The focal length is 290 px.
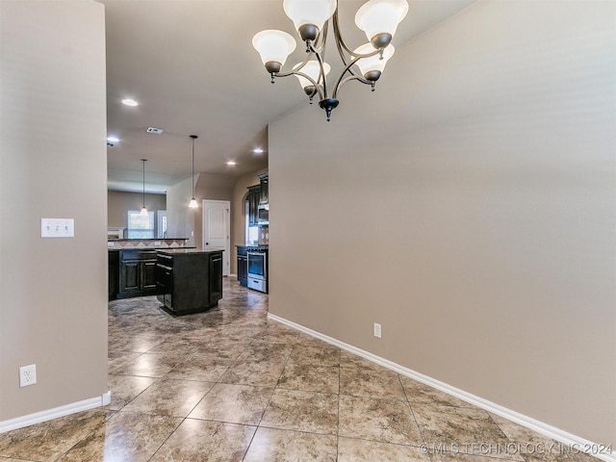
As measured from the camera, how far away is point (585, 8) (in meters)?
1.60

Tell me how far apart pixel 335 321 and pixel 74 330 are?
224 cm

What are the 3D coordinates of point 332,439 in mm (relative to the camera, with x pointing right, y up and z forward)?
(143, -1218, 1681)

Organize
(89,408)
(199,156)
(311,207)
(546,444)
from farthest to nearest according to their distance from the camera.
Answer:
1. (199,156)
2. (311,207)
3. (89,408)
4. (546,444)

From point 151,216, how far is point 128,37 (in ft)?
35.8

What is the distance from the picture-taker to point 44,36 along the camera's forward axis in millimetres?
1812

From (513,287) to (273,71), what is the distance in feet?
6.57

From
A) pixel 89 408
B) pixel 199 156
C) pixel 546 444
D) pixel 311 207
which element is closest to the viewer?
pixel 546 444

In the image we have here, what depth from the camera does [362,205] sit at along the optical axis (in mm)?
2816

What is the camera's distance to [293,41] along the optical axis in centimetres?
166

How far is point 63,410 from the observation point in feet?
6.12

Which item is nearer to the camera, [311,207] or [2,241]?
[2,241]

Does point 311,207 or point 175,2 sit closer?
point 175,2

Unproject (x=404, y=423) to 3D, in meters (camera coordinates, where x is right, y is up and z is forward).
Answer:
(0.61, -1.22, 1.82)

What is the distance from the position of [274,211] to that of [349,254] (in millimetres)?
1545

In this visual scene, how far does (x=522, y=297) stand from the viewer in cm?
182

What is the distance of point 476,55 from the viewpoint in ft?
6.64

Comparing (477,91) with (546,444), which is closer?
(546,444)

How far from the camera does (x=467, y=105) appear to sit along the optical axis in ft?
6.82

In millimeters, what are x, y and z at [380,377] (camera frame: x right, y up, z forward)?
(608, -1227, 2404)

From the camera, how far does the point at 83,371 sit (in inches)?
76.2

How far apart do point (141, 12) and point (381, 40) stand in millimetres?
1818

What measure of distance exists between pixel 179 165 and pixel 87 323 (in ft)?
18.2
